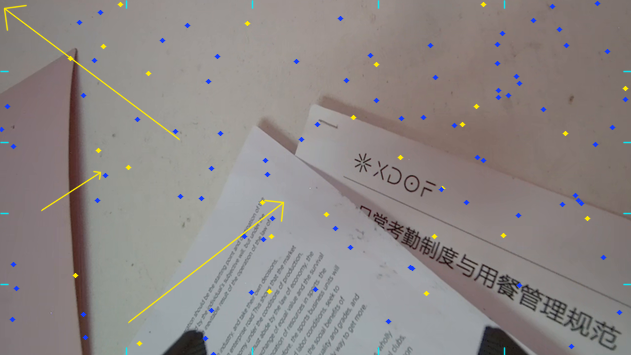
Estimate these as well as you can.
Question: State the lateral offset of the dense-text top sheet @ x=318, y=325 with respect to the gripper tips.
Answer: 0.9 centimetres left

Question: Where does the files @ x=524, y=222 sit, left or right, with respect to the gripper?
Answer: right

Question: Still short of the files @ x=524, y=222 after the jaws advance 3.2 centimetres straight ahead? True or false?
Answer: true

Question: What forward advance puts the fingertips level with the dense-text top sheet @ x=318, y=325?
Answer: 6.1 centimetres

